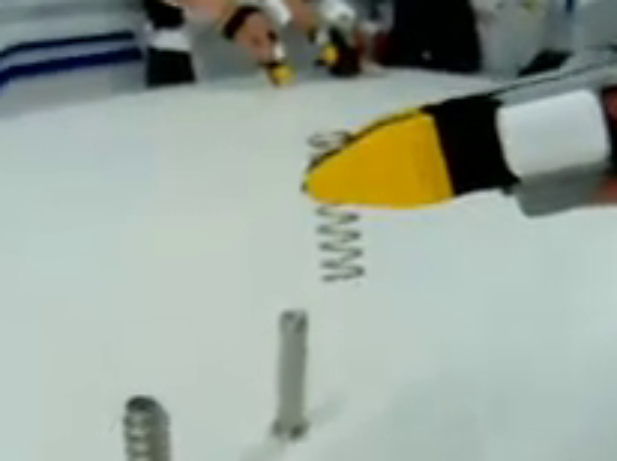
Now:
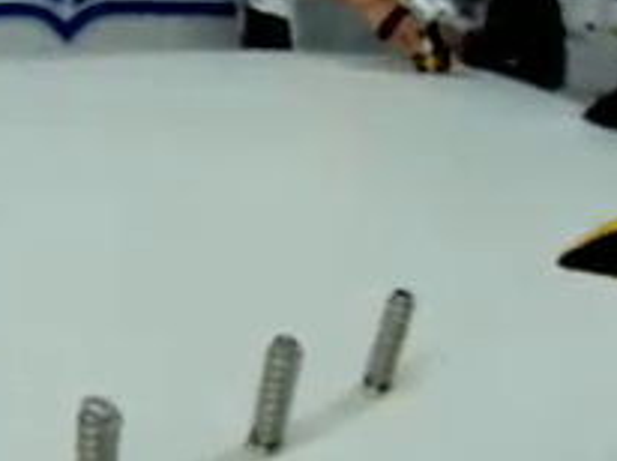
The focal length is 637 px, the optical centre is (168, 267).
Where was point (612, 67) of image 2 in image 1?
[528, 40]
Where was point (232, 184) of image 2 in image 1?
[120, 227]
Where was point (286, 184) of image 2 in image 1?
[181, 217]
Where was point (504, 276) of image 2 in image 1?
[433, 272]
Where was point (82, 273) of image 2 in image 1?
out of view
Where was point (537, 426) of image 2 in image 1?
[491, 441]
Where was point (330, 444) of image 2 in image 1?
out of view
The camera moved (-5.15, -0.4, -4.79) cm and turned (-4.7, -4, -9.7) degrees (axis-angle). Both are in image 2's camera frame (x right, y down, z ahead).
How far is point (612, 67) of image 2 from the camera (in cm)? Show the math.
In image 1: (528, 40)
Lens distortion: too large to triangulate
Estimated depth: about 184.8 cm
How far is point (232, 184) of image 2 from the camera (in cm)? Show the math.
In image 1: (120, 227)
Lens distortion: small
Without the rotation = (120, 227) rotated by (4.7, 4, 9.7) degrees = (176, 171)
Disparity in x = 176 - 232 = -56 px
Pixels from centre = 176 - 168 = 8 px
Depth = (focal length * move right - pixels from centre * move ahead) / disparity = (637 * (-5.15) - 8 * (-4.79)) / (-56) = (-3280.55 - (-38.32)) / (-56) = -3242.23 / (-56) = 57.9 cm
